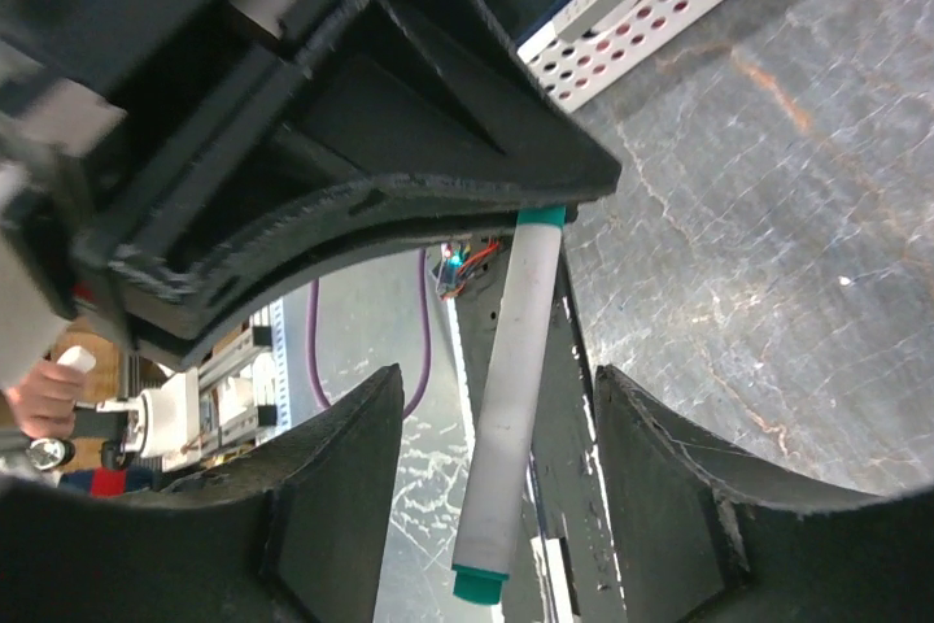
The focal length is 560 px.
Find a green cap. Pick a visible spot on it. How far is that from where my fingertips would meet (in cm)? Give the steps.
Where the fingertips would meet: pixel (498, 376), depth ≈ 15.0 cm
Green cap: pixel (478, 584), depth ≈ 12.0 cm
Ahead = object depth - fingertip depth = 12.0 - 15.0 = -3.0 cm
Right of the fingertips ≈ -0.4 cm
Down from the fingertips ≈ 4.2 cm
Straight-line distance = sqrt(ahead^2 + right^2 + down^2) = sqrt((-3.0)^2 + (-0.4)^2 + 4.2^2) = 5.2 cm
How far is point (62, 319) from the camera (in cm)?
11.0
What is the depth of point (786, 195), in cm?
28.9
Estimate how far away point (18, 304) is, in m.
0.096
